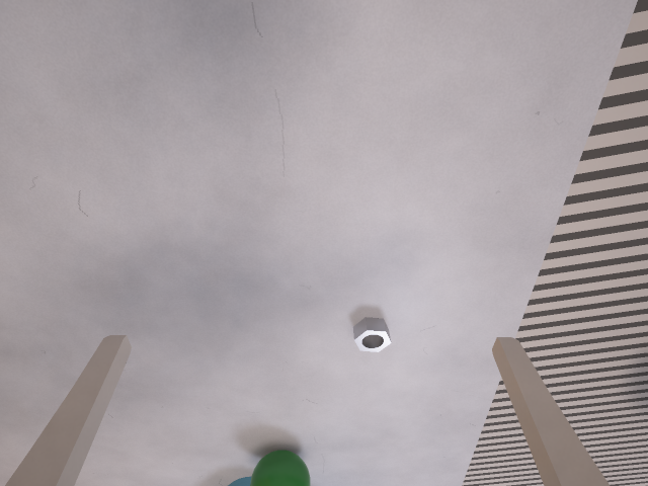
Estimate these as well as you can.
the nut at pixel (x=373, y=340) depth value (mm): 214
sensor-to-spot at (x=610, y=286) distance (mm): 199
depth to the ball at pixel (x=280, y=470) (mm): 269
the nut at pixel (x=373, y=340) ↔ the ball at pixel (x=280, y=470) distance (mm): 122
